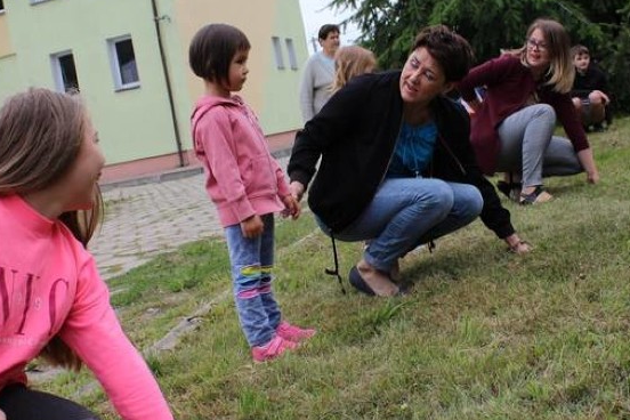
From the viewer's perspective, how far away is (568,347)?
2331mm

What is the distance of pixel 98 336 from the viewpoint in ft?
6.78

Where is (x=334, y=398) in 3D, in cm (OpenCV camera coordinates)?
(7, 61, 235)

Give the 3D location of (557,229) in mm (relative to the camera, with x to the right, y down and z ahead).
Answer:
(1364, 112, 4005)

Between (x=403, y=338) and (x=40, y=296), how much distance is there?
1.36 m

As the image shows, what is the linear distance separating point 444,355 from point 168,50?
1563 centimetres

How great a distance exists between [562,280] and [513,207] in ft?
7.17

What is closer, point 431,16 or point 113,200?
point 431,16

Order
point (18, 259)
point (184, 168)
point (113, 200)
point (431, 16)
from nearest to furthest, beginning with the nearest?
point (18, 259) → point (431, 16) → point (113, 200) → point (184, 168)

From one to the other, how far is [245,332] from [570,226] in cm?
201

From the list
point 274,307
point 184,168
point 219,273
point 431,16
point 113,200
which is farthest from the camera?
point 184,168

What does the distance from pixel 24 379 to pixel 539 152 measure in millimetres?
4178

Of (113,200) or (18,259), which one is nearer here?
(18,259)

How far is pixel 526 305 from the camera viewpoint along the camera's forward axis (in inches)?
111

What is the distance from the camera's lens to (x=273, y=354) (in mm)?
2955

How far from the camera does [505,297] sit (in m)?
2.97

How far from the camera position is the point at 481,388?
2190mm

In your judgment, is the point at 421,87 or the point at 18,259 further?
the point at 421,87

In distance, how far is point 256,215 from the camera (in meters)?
3.00

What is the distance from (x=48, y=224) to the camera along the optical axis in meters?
2.06

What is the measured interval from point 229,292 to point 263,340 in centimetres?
134

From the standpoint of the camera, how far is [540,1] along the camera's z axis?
982 cm

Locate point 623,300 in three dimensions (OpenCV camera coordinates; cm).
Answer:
(114, 33, 263)
